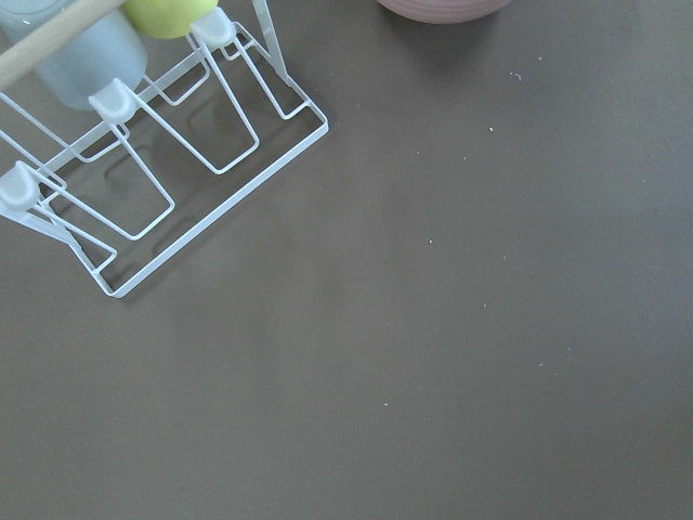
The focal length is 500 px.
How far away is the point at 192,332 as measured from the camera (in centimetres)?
40.6

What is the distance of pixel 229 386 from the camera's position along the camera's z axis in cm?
39.6

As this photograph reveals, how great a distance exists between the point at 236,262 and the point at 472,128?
0.751 ft

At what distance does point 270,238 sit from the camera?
418 millimetres

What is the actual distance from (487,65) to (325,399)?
1.032ft

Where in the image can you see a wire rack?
(161, 161)

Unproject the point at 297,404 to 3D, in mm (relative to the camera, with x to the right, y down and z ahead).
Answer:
(-39, 110, 390)

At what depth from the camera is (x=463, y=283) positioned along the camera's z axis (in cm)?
40.2

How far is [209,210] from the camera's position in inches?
16.77

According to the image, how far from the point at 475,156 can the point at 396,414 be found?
220 mm

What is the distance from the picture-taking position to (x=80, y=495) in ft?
1.262

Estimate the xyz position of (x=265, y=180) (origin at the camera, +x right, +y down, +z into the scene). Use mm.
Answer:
(-69, -70, 429)

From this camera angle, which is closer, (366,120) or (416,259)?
(416,259)

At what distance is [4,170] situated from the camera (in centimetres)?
44.4

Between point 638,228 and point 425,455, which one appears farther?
point 638,228

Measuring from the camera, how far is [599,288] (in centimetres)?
39.6

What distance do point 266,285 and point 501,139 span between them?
23.2cm

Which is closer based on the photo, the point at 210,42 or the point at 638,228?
the point at 210,42
